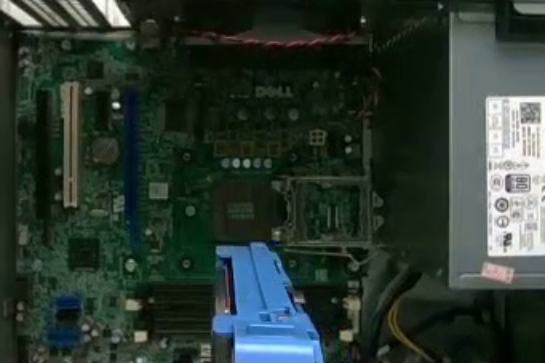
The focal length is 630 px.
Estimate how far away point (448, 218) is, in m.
0.307
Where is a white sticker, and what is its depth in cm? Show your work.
Position in the image: (528, 127)
Edges: (528, 96), (531, 254)
Apparent size = sqrt((531 - 528)^2 + (254 - 96)^2) = 158 px
Real size: about 7.7 cm
Distance = focal length * real size / apparent size = 630 * 7.7 / 158 = 30.7 cm
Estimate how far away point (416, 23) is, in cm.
35.3
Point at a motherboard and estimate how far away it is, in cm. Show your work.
Position in the image: (162, 155)
Edges: (18, 205), (379, 205)
Apparent size = 379 - 18 = 361 px
Real size: about 25.1 cm
Distance = focal length * real size / apparent size = 630 * 25.1 / 361 = 43.8 cm
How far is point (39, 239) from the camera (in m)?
0.446
